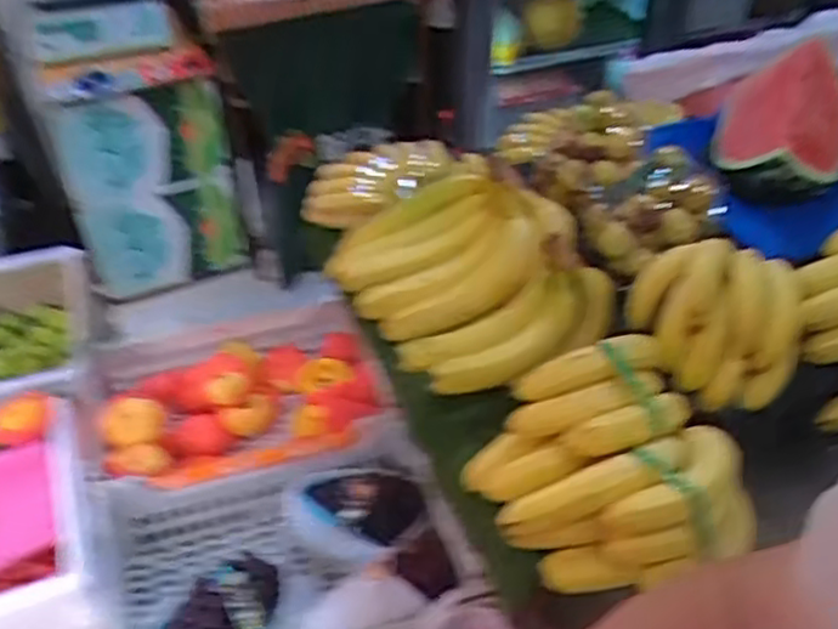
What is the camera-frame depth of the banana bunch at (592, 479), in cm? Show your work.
Opposite edges: (530, 371), (680, 570)
Actual size across the line of sight ≈ 23.2 cm
Size in pixels = √((680 − 530)² + (570 − 371)²) = 249 px
Focal length ≈ 860 px
Depth = focal length × actual size / size in pixels = 860 × 23.2 / 249 = 80.1 cm
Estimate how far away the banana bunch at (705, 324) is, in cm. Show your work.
Opposite edges: (627, 322), (804, 322)
Actual size across the line of sight ≈ 18.6 cm
Size in pixels = 804 − 627 = 177 px
Depth = focal length × actual size / size in pixels = 860 × 18.6 / 177 = 90.4 cm
